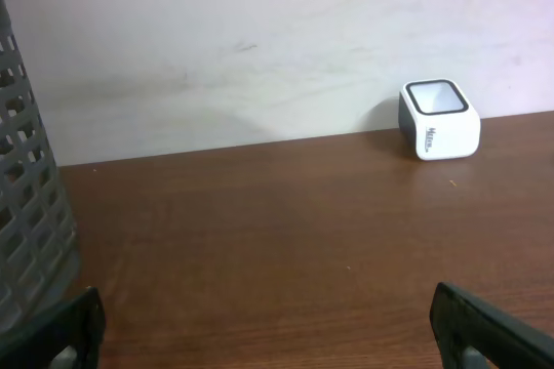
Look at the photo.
**From the tips of the fingers, how far is it to the grey perforated basket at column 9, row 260?**
That's about 27.0 cm.

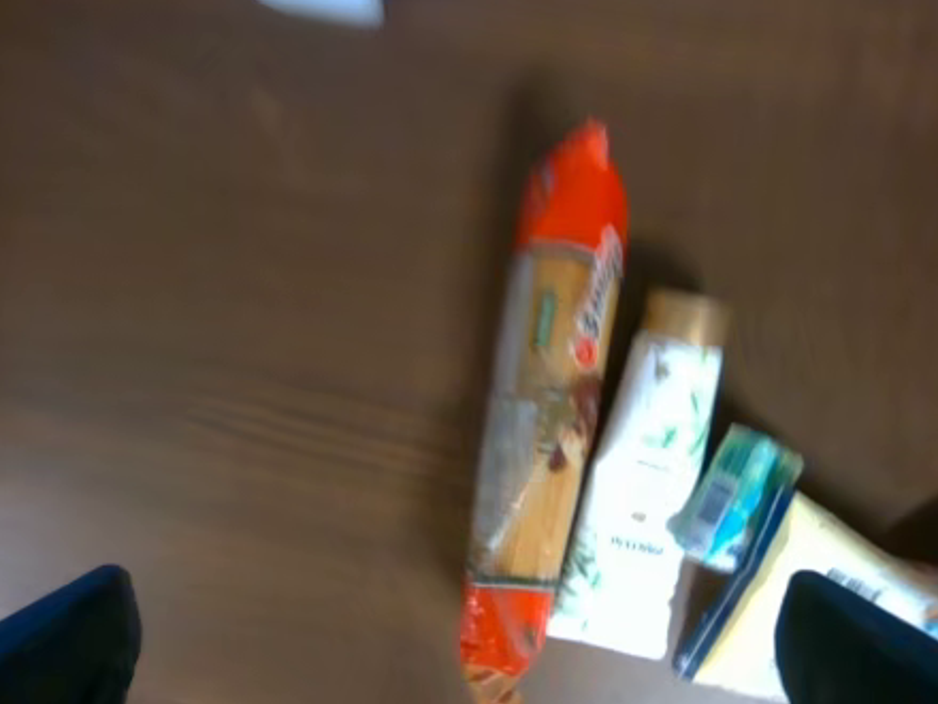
**From the tips of the fingers, how far is it to the pasta packet at column 572, row 235?**
That's about 29.3 cm.

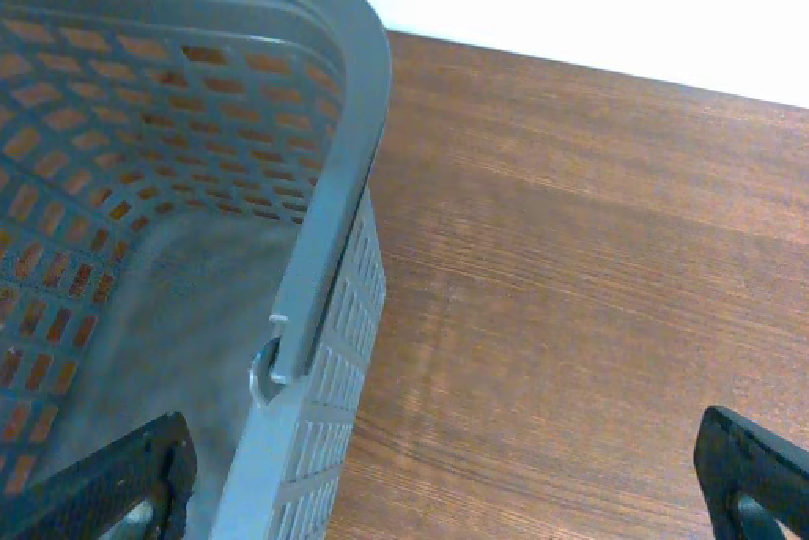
**From the tips of the fingers, how far is it to the grey basket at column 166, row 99?**
That's about 31.3 cm.

